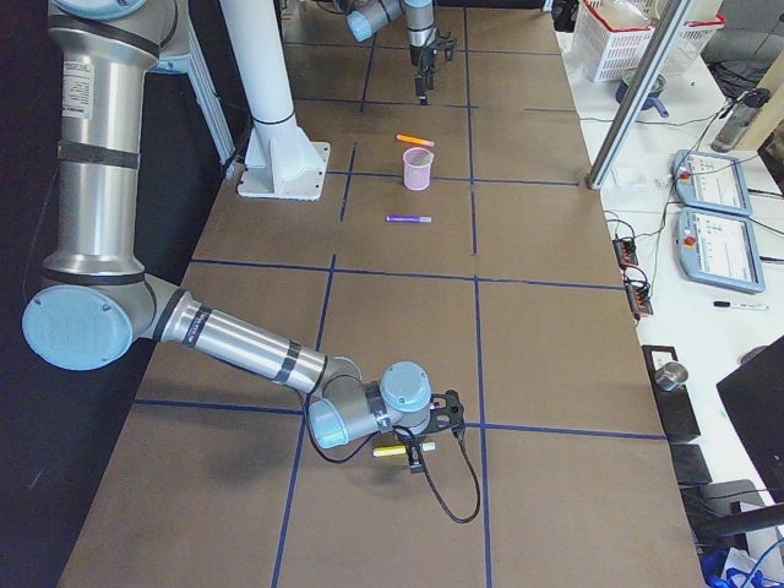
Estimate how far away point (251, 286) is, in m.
1.224
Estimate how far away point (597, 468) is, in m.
0.953
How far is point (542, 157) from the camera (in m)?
1.534
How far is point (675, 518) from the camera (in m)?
0.900
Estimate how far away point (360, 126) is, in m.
1.626
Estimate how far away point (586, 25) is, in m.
1.961
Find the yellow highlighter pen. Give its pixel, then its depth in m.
(393, 450), 0.970 m
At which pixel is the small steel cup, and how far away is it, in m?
(670, 375), 1.083 m
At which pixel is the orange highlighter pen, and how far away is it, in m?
(425, 142), 1.569 m
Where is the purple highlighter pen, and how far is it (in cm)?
(391, 217), 136.6 cm
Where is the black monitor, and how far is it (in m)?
(752, 395), 0.910 m
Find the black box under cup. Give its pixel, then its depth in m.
(675, 408), 1.067 m
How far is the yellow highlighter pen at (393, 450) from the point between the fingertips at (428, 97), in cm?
105.9
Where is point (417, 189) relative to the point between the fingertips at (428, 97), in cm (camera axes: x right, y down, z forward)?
-3.4, 28.8, 0.9
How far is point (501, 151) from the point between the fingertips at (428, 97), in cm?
31.9
